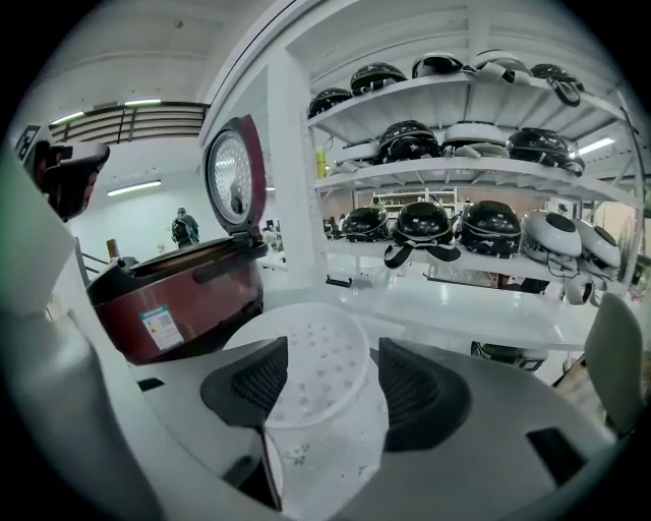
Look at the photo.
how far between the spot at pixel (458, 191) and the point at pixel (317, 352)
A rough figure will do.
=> approximately 653 cm
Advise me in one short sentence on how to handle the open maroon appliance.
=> Keep the raised lid clear of obstacles and close it gently before moving the appliance.
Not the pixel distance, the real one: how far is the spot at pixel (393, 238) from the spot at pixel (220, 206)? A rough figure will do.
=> approximately 101 cm
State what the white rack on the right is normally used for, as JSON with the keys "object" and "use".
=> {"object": "white rack", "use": "storing or displaying items on its shelves"}
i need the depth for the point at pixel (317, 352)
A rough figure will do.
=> approximately 25 cm
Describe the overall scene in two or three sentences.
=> A wide fisheye view shows a bright white indoor space with a maroon appliance standing open on the left and a pale, round, dotted surface between two black gripper fingers in front. On the right, white shelves hold rows of rounded black and white appliances. A person stands in the background under ceiling lights.
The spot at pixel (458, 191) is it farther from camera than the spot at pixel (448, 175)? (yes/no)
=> yes
